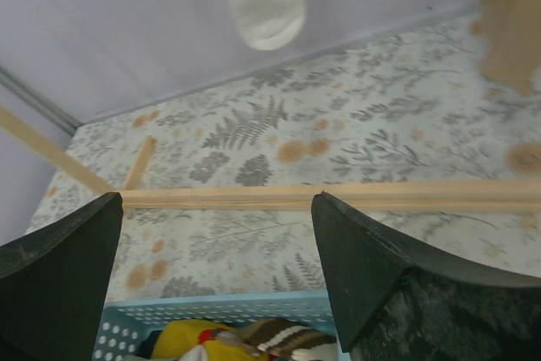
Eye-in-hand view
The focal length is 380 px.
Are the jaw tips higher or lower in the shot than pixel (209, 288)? Higher
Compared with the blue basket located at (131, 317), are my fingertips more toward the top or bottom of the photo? Top
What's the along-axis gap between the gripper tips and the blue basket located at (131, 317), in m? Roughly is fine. Around 0.06 m
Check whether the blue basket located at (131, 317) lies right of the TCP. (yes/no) No
